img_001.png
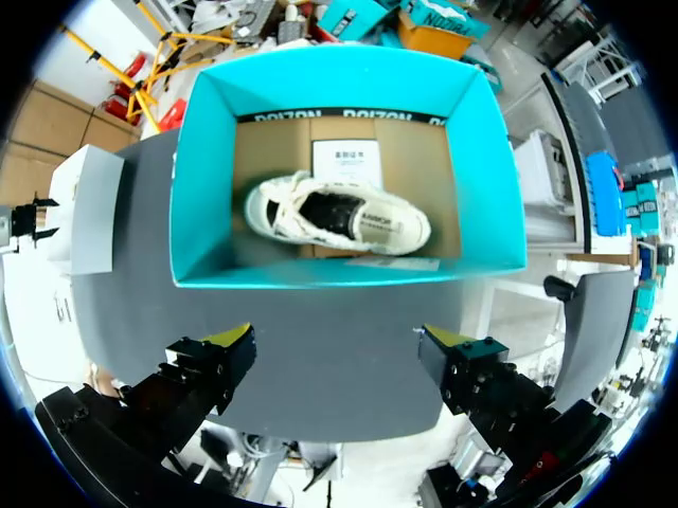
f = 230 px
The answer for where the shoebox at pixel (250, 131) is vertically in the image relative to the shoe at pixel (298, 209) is up.
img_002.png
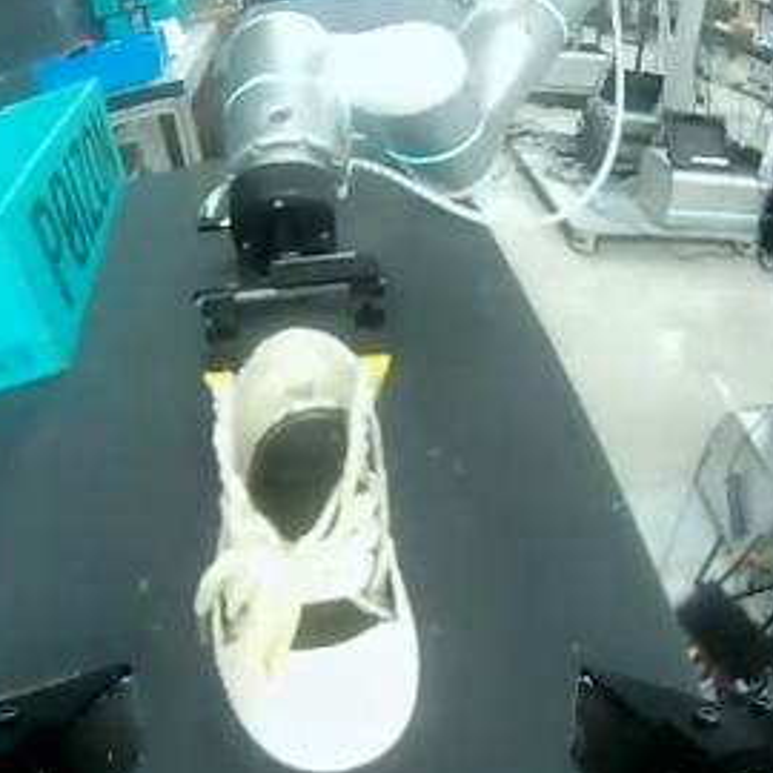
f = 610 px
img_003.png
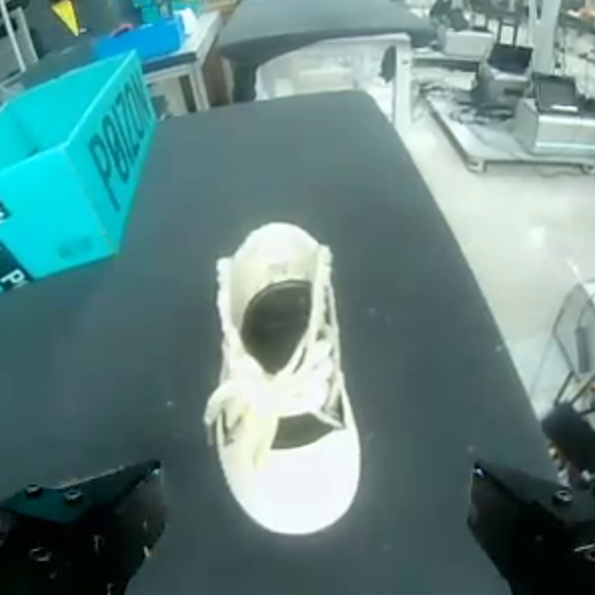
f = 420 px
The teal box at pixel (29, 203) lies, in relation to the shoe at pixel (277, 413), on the left side of it in the image.
